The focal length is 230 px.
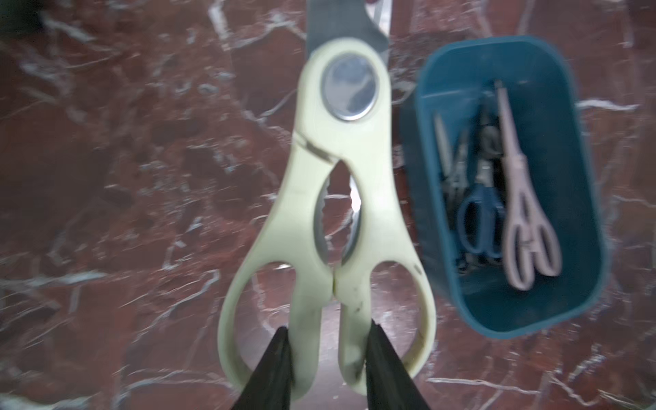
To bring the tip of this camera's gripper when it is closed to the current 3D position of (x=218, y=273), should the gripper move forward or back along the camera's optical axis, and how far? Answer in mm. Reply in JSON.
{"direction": "forward", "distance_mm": 129}

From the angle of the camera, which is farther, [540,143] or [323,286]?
[540,143]

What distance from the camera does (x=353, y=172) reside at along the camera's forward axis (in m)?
0.070

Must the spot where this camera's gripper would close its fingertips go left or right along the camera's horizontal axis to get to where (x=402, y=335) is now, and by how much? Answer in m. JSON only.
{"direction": "right", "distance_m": 0.082}

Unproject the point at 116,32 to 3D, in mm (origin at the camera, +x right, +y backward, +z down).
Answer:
(-205, -221, -154)

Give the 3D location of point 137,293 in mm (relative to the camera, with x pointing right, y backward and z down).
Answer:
(-176, -212, 78)

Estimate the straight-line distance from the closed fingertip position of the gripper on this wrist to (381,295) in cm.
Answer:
17.0

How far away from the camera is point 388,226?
76 millimetres

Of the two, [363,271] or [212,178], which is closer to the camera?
[363,271]

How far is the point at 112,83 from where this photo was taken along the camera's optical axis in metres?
0.219

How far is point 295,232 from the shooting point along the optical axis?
2.91 inches

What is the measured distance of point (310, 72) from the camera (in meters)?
0.061

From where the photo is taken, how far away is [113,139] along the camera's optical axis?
21.7 cm

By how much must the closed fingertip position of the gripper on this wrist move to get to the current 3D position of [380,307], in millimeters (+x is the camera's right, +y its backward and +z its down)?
(57, -153, 55)

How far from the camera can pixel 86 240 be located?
0.683ft

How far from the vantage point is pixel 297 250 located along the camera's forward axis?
0.076 m

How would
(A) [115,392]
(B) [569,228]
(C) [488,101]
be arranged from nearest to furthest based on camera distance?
(A) [115,392]
(B) [569,228]
(C) [488,101]

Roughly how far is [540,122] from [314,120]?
0.296 m

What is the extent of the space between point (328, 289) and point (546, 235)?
292 mm

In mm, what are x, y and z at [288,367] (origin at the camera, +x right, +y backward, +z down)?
(-14, -83, 56)

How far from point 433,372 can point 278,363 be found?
10.21 inches

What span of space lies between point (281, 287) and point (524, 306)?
25.6 cm

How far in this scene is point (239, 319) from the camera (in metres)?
0.225

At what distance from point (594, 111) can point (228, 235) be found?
0.485 meters

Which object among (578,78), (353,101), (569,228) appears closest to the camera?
(353,101)

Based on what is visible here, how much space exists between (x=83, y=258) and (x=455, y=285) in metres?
0.328

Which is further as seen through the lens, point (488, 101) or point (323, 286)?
point (488, 101)
